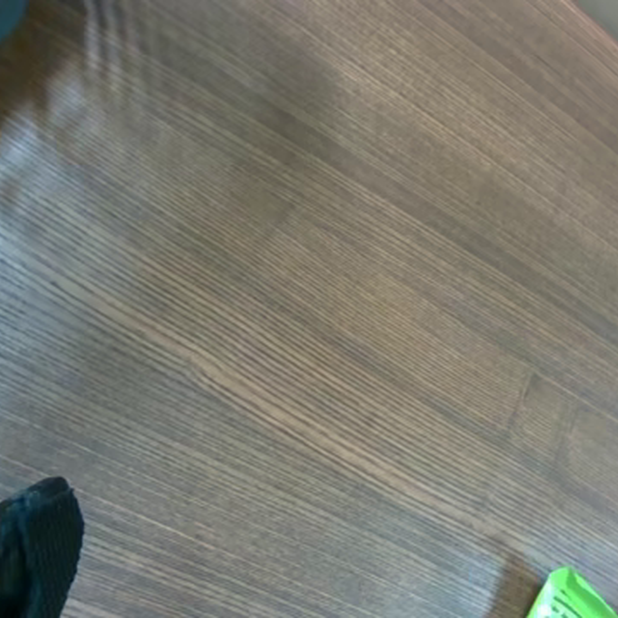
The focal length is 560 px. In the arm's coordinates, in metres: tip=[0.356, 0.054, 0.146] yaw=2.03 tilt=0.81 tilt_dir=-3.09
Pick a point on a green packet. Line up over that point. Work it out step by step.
Green packet: pixel (570, 591)
Spot straight below the gripper: (211, 482)
Error right in the image ≈ 0.174 m
Error up in the image ≈ -0.052 m
Image right, in the arm's axes = (cos(yaw), sin(yaw)) = (cos(2.03), sin(2.03)) = (-0.443, 0.896)
Image up, in the arm's axes = (-sin(yaw), cos(yaw)) = (-0.896, -0.443)
Move = error right × image right + error up × image up = 0.174 × (-0.443, 0.896) + (-0.052) × (-0.896, -0.443) = (-0.030, 0.179) m
Target = tip + move = (0.356, 0.054) + (-0.030, 0.179) = (0.326, 0.233) m
Length of the move = √((-0.030)² + 0.179²) = 0.181 m
Already lined up (within 0.02 m)? 0.181 ≥ 0.02, so no
